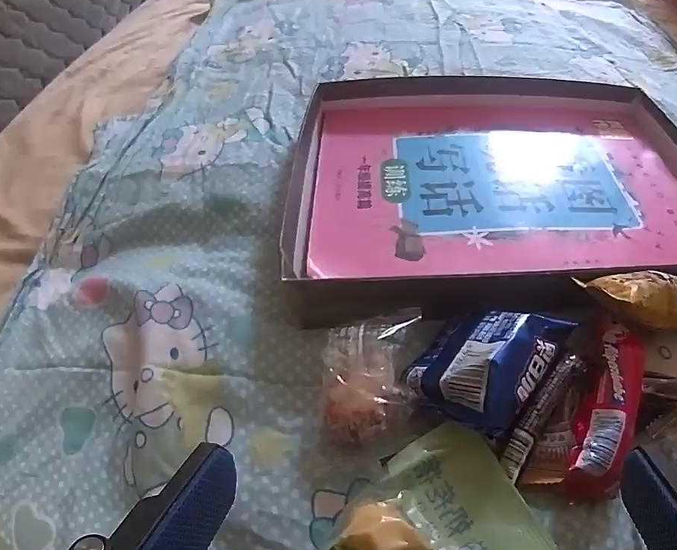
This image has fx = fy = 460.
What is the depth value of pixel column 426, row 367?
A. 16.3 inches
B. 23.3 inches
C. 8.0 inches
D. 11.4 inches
C.
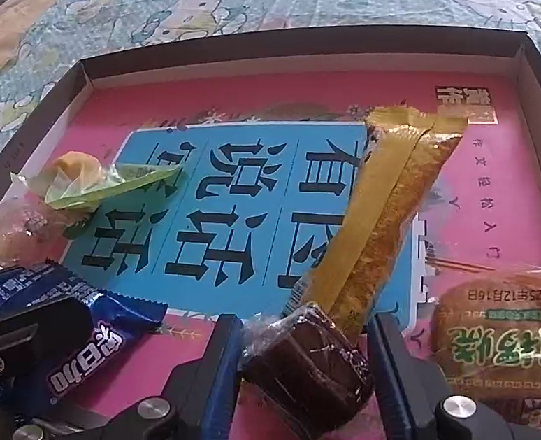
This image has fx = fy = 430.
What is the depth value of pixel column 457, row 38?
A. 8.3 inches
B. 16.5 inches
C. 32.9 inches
A.
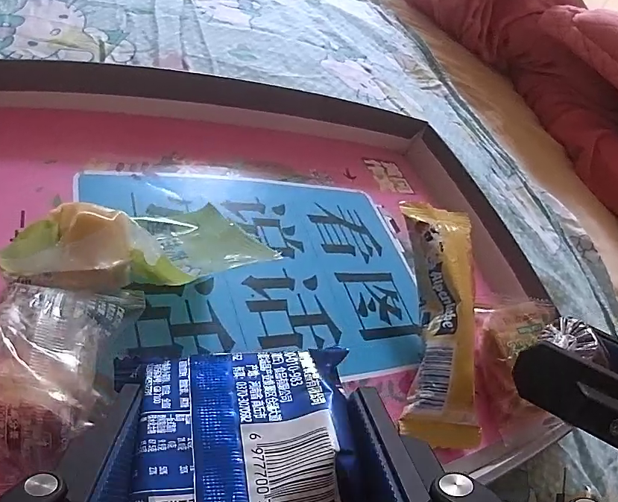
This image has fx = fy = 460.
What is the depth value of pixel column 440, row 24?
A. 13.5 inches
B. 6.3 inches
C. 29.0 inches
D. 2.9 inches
C.
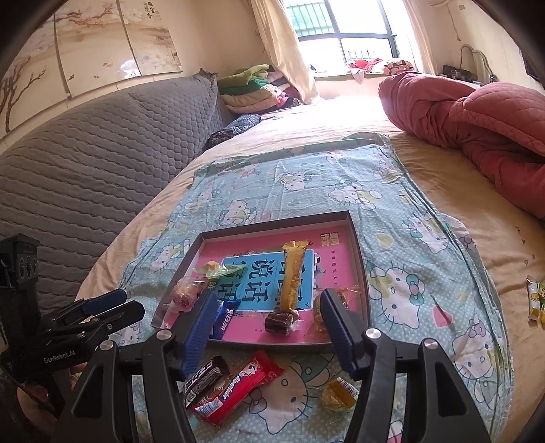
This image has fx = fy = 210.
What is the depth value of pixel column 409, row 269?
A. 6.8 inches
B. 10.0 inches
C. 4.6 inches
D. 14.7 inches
B.
